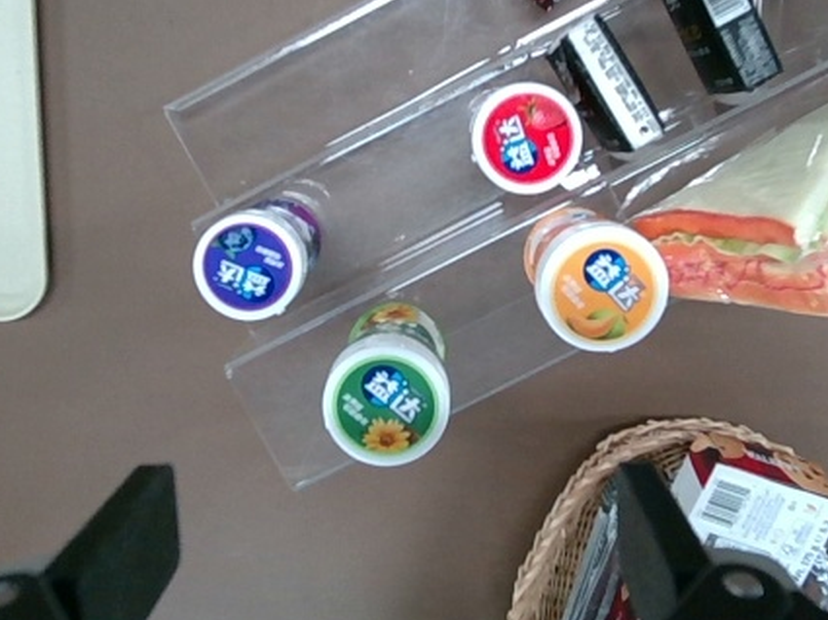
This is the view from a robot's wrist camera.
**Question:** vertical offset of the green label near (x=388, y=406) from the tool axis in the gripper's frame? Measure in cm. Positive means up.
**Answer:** -5.1

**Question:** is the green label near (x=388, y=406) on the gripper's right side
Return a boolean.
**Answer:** false

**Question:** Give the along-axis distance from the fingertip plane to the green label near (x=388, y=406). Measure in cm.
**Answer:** 16.2

